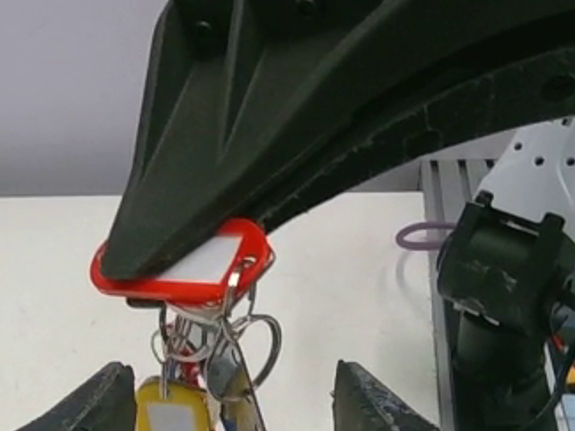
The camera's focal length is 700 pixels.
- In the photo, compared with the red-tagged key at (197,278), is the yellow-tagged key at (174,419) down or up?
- down
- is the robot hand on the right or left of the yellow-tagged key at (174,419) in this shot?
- right
